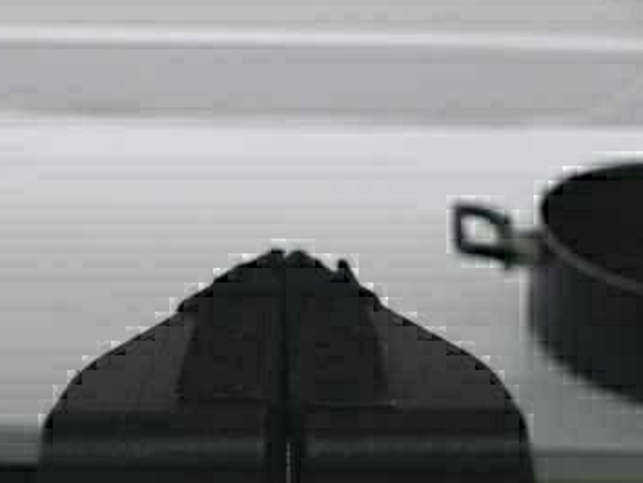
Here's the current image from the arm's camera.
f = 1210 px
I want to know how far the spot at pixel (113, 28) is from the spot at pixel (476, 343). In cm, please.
54.1 centimetres
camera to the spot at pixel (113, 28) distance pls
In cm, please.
120.7 centimetres
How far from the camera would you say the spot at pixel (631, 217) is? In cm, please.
96.7 centimetres
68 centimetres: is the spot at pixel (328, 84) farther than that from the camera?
yes
